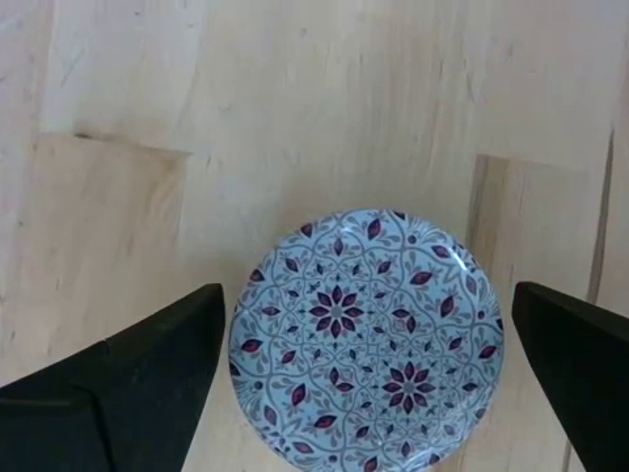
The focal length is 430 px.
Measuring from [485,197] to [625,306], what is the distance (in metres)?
0.061

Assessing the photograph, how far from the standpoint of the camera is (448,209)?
132mm

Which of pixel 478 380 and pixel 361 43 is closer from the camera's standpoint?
pixel 478 380

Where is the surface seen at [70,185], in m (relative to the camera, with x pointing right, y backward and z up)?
(-0.071, -0.129, 0.015)

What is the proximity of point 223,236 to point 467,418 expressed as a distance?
3.25 inches

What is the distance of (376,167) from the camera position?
13.1cm

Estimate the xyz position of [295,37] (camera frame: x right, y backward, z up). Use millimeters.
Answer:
(-6, -129, 60)

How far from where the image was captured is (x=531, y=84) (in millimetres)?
131

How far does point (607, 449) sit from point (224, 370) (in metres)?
0.099

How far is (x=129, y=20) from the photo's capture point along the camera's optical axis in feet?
0.417

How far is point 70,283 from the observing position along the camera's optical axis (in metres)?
0.130

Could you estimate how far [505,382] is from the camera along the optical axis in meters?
0.135

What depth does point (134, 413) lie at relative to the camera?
2.66 inches

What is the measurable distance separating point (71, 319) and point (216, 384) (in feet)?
0.155

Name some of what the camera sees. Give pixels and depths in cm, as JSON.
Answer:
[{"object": "lavender patterned candle", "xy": [368, 333], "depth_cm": 8.9}]

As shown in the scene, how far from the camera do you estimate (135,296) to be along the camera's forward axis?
0.428ft

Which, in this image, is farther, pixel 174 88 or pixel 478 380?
pixel 174 88
